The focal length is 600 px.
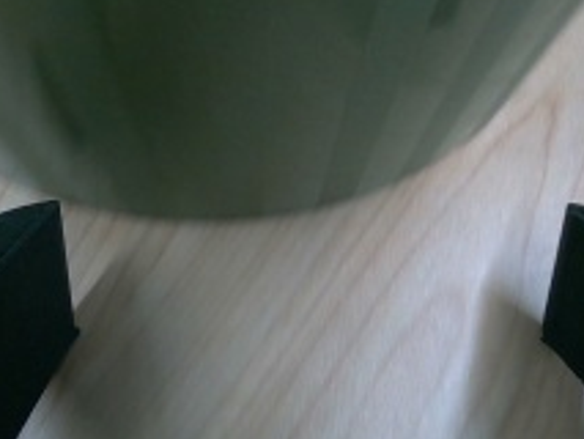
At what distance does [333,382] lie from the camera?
0.10 m

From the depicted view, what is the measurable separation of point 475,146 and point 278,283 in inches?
1.90

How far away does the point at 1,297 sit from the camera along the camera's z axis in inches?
2.72

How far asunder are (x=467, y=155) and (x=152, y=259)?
0.208ft

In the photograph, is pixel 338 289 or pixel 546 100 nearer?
pixel 338 289

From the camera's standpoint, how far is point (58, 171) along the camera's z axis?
10.0cm

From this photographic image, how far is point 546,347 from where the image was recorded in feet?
0.33

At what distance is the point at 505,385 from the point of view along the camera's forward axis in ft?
0.32

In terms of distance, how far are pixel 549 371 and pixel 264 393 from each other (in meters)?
0.05

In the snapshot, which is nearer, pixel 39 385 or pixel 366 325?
pixel 39 385

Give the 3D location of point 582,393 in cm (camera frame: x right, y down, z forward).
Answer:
(4.7, 2.8, 9.8)

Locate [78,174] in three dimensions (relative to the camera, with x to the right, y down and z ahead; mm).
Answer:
(-36, -8, 98)

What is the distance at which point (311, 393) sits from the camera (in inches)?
3.78

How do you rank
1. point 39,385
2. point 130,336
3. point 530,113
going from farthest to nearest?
1. point 530,113
2. point 130,336
3. point 39,385

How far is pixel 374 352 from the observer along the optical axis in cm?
9.9

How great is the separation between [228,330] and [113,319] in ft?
0.07

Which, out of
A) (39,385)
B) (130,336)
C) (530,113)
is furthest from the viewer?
(530,113)

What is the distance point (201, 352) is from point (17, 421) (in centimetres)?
3.2

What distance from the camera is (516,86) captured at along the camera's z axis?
0.12m

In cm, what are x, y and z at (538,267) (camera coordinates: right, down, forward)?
(4.4, 0.9, 10.8)

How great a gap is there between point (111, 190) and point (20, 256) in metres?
0.03

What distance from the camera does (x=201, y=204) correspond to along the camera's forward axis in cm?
10.3

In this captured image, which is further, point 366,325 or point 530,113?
point 530,113
